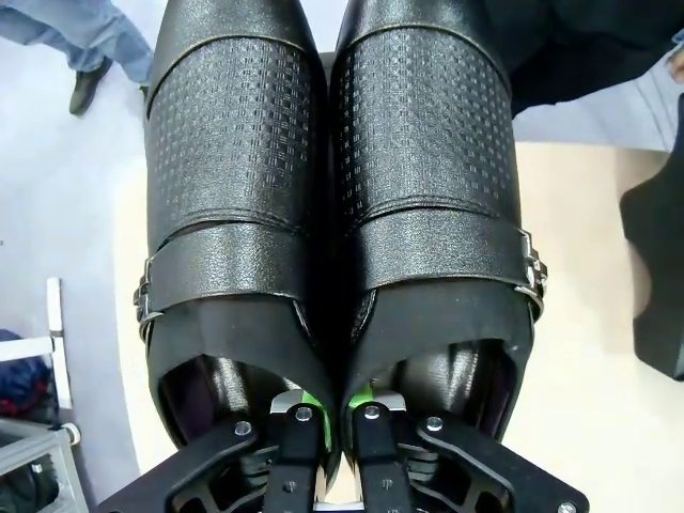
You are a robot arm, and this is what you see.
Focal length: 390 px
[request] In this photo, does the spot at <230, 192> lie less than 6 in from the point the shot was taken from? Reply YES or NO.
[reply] YES
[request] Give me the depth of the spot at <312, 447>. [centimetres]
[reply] 9.3 cm
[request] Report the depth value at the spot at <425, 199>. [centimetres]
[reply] 11.2 cm
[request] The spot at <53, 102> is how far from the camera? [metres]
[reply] 1.299 m
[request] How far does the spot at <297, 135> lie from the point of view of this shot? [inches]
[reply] 4.8 in
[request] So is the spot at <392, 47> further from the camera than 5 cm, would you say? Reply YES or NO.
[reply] YES
